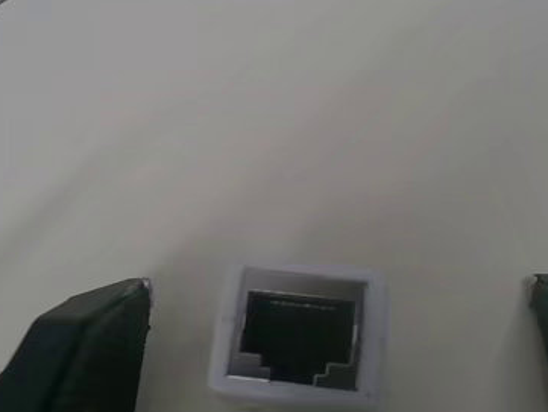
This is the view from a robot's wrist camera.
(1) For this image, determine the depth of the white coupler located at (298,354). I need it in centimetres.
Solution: 8.7 centimetres, roughly.
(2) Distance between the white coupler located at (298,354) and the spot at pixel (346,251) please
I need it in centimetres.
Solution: The distance is about 3.1 centimetres.
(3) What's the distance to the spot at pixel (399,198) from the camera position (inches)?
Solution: It's roughly 4.7 inches from the lens.
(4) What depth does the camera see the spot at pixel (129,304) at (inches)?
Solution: 3.4 inches or so.
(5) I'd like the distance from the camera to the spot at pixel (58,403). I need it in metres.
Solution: Maybe 0.063 metres.
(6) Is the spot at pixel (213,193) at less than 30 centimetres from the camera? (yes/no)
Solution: yes
